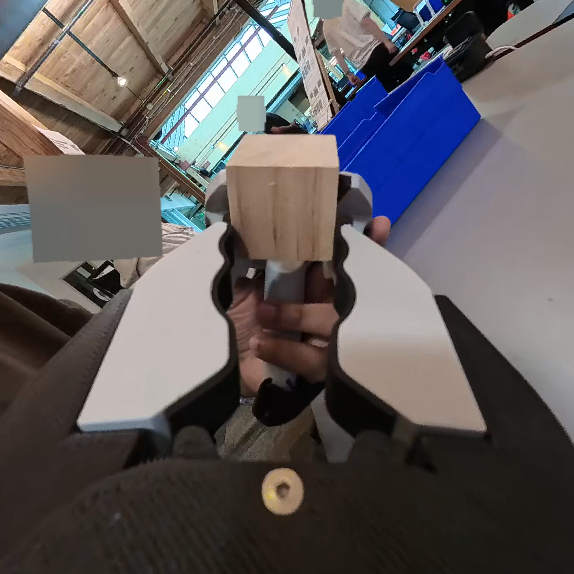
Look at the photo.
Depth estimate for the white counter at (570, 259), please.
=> That's 21.6 cm.
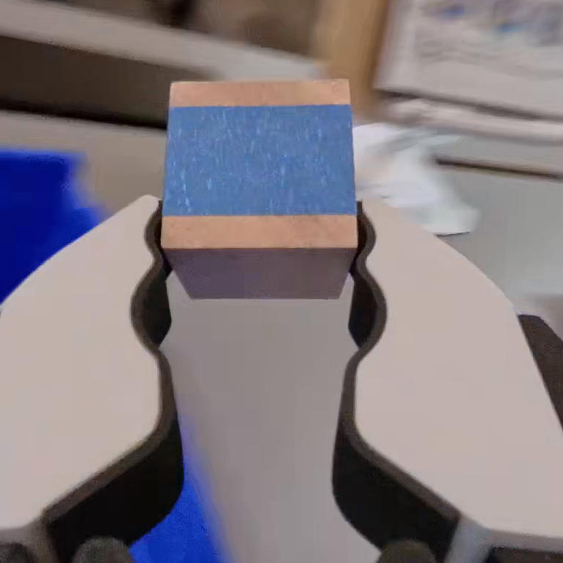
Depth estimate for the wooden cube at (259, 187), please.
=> That's 11.7 cm.
